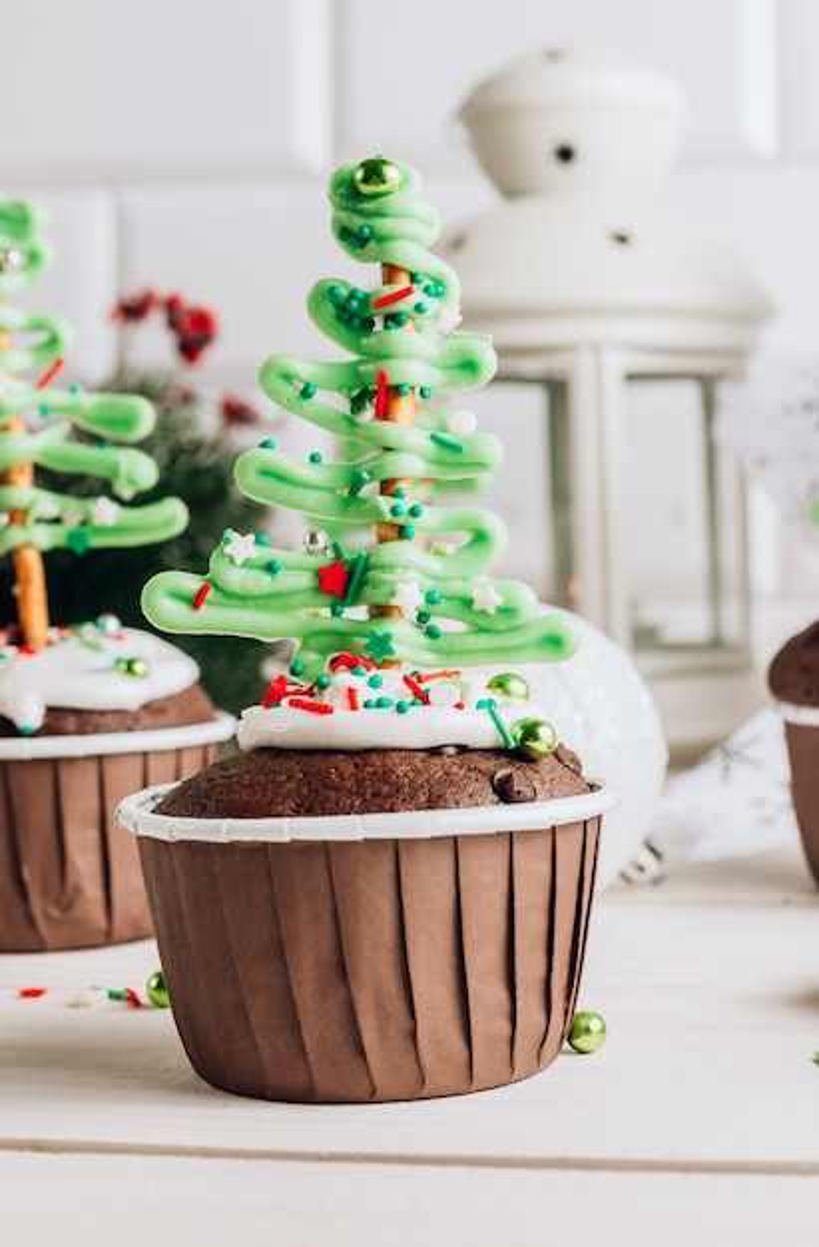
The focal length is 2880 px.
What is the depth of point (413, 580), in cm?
42.2
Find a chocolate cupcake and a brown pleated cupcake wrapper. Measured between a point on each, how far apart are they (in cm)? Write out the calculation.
Chocolate cupcake: pixel (373, 732), depth ≈ 40.8 cm
Brown pleated cupcake wrapper: pixel (371, 959), depth ≈ 40.3 cm
Gap in the image plane ≈ 3.2 cm
Depth gap = 40.8 − 40.3 = 0.5 cm
Straight-line distance = √(gap in the image plane² + depth gap²) = √(3.2² + 0.5²) = 3.2 cm
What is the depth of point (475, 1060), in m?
0.408
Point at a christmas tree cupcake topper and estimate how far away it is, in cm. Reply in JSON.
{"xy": [375, 497], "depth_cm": 42.1}
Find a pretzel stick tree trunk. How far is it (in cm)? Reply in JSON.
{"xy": [397, 417], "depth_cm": 42.3}
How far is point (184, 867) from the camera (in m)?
0.410
